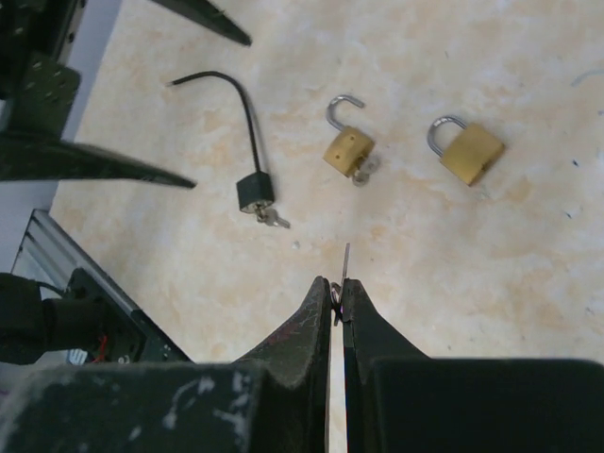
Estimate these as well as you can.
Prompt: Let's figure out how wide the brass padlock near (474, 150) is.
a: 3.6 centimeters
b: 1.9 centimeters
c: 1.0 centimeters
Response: a: 3.6 centimeters

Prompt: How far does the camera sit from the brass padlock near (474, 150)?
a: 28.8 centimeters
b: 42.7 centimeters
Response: a: 28.8 centimeters

